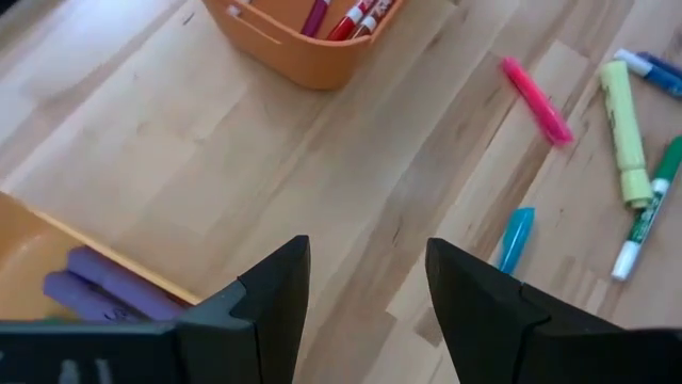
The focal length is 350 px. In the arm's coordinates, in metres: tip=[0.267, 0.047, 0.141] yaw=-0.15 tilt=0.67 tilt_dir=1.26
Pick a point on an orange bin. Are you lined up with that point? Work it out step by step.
Orange bin: at (318, 62)
Where the gripper would land if lowered straight down: (334, 283)
Error right in the picture: about -0.017 m
Error up in the picture: about 0.131 m
Picture right, in the arm's axes = (cos(yaw), sin(yaw)) = (cos(-0.15), sin(-0.15)) = (0.989, -0.149)
Picture up, in the arm's axes = (-sin(yaw), cos(yaw)) = (0.149, 0.989)
Move = error right * picture right + error up * picture up = -0.017 * (0.989, -0.149) + 0.131 * (0.149, 0.989) = (0.003, 0.132) m
Goal = tip + move = (0.267, 0.047) + (0.003, 0.132) = (0.270, 0.179) m
Distance to move = sqrt(0.003^2 + 0.132^2) = 0.132 m
Lined up (within 0.02 m)? 0.132 >= 0.02, so no
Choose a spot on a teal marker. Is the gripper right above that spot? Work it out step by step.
Teal marker: at (643, 219)
Where the gripper would land if lowered straight down: (334, 283)
Error right in the picture: about 0.238 m
Error up in the picture: about 0.046 m
Picture right, in the arm's axes = (cos(yaw), sin(yaw)) = (cos(-0.15), sin(-0.15)) = (0.989, -0.149)
Picture up, in the arm's axes = (-sin(yaw), cos(yaw)) = (0.149, 0.989)
Move = error right * picture right + error up * picture up = 0.238 * (0.989, -0.149) + 0.046 * (0.149, 0.989) = (0.242, 0.010) m
Goal = tip + move = (0.267, 0.047) + (0.242, 0.010) = (0.509, 0.057) m
Distance to move = sqrt(0.242^2 + 0.010^2) = 0.242 m
Lined up (within 0.02 m)? 0.242 >= 0.02, so no
